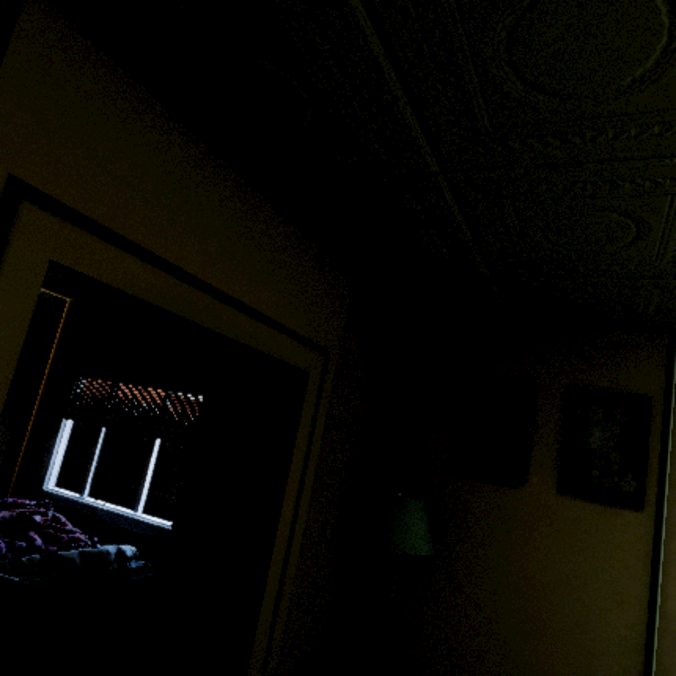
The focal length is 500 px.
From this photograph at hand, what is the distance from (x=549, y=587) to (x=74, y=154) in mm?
3255

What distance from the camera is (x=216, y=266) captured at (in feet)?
6.95

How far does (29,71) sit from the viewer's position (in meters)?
1.46

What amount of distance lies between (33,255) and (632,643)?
343 cm

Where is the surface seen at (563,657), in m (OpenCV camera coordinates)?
(1.35, 1.91, 2.82)

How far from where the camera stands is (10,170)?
1427mm

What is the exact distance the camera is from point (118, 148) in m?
1.70

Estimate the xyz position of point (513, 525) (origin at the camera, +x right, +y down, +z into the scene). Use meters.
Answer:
(1.15, 1.23, 3.15)

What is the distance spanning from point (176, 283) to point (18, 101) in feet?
2.34

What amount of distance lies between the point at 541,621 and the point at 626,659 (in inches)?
18.7

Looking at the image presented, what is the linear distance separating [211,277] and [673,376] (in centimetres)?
275

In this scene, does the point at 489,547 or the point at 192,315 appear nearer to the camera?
the point at 192,315

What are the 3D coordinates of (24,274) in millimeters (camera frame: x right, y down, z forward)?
(-863, -171, 1472)

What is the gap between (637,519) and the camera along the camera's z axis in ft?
9.33

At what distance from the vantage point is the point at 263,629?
2.57 meters

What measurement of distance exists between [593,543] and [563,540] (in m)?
0.17

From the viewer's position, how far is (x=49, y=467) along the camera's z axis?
5.28 meters

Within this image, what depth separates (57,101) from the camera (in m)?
1.53

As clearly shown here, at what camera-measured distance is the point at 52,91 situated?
1.51 metres
